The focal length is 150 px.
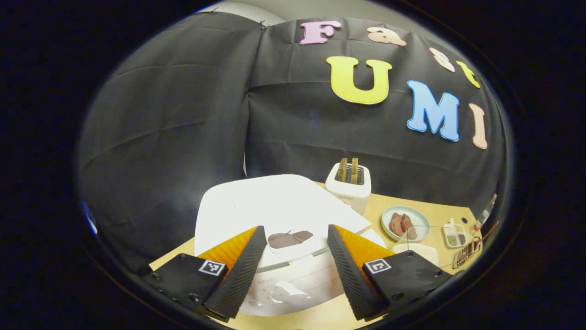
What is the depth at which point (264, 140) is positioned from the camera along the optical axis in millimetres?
901

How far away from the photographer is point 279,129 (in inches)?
33.01

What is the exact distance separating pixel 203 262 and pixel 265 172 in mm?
940

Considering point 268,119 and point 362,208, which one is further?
point 268,119

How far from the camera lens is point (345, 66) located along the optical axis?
56.1 centimetres

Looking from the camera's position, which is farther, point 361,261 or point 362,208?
point 362,208

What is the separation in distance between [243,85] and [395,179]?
3.654 feet

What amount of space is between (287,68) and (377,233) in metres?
1.019

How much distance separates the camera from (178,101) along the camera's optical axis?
49.4cm

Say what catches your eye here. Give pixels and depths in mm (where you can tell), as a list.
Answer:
- white rice cooker (275,206)
- white toaster (347,186): 397 mm

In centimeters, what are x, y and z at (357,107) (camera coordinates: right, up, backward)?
(32.3, 34.0, -62.5)

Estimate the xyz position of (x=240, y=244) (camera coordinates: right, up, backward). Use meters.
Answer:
(-0.045, -0.075, -0.102)

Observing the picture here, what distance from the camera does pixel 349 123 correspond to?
0.673 meters

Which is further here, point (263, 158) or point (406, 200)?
point (263, 158)

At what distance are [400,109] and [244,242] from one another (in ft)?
2.696

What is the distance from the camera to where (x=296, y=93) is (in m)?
0.719

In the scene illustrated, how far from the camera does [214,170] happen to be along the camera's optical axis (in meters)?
0.775

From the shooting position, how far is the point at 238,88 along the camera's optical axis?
0.738 metres
